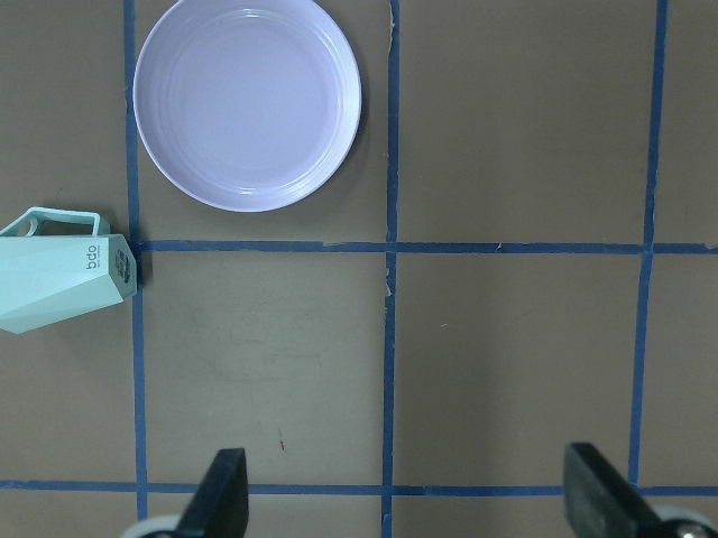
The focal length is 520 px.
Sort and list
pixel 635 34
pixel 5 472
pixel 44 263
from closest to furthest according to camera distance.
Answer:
pixel 44 263
pixel 635 34
pixel 5 472

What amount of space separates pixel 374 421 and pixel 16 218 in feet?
1.296

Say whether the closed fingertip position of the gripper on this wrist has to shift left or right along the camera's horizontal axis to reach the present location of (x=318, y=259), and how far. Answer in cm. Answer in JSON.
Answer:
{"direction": "left", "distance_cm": 5.4}

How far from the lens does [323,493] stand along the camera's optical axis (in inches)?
20.30

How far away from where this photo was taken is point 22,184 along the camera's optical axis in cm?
49.1

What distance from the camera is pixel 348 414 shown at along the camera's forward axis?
508 millimetres

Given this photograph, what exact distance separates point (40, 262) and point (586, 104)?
19.59 inches

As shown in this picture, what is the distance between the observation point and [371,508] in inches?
20.33

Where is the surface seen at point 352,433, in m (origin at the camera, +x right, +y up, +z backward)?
(-0.009, -0.159, -0.510)

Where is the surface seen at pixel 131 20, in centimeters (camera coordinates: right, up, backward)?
(-21.1, 23.0, -47.5)

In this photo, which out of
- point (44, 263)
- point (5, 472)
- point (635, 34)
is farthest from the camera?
point (5, 472)

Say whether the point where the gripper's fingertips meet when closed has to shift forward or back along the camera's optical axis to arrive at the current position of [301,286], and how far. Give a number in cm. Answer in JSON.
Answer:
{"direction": "forward", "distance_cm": 33.6}

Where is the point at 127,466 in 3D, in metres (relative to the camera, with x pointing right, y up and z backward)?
(-0.232, -0.194, -0.515)

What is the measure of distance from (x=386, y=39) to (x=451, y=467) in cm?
41.2

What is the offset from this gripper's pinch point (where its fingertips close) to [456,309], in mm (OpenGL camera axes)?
(77, 20, -337)

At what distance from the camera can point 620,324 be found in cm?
49.7

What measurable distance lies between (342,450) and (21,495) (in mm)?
326

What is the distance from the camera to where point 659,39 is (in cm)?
47.3

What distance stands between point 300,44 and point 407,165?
14.6 cm

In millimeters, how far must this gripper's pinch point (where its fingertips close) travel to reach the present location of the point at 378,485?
386

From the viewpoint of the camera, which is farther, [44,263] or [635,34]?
[635,34]

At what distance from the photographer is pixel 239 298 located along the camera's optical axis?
0.499 metres

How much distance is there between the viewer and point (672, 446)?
508 millimetres

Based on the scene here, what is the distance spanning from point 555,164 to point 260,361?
0.336 meters

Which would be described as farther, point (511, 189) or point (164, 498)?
point (164, 498)

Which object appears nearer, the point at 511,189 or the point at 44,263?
the point at 44,263

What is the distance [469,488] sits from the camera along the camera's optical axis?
513mm
